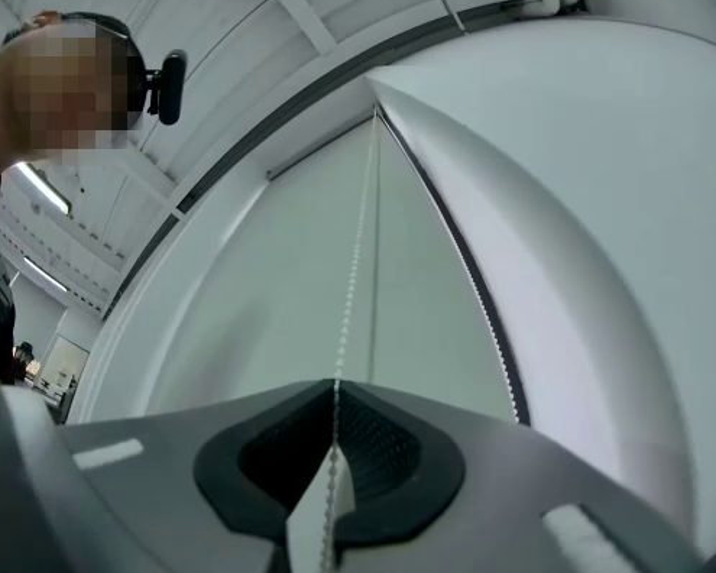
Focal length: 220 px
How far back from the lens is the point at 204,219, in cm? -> 72.3
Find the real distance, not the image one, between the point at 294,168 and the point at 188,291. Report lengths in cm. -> 81.1
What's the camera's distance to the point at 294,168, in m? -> 1.035
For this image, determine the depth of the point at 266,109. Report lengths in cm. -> 95.7
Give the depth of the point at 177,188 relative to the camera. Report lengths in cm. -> 129.1
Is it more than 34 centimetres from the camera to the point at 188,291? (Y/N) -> Y.
